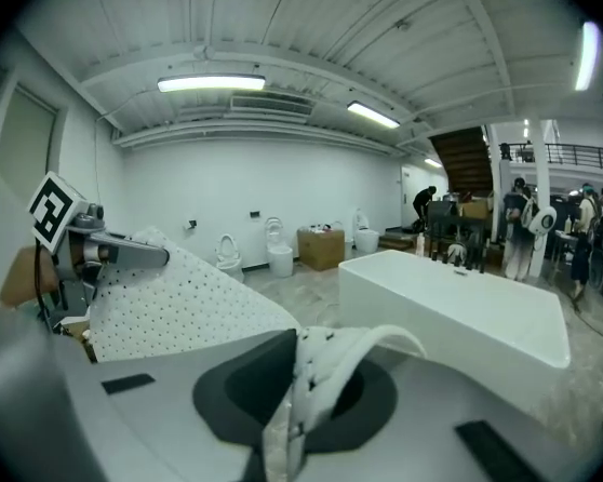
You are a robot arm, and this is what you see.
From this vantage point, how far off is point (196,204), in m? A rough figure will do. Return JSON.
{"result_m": 2.56}
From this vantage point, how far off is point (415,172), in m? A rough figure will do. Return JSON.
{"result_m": 4.99}
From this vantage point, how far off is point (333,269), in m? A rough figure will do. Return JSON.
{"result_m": 2.79}
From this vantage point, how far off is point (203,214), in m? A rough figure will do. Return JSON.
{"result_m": 2.63}
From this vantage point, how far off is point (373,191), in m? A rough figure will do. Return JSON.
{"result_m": 4.19}
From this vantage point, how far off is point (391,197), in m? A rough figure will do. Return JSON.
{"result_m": 4.54}
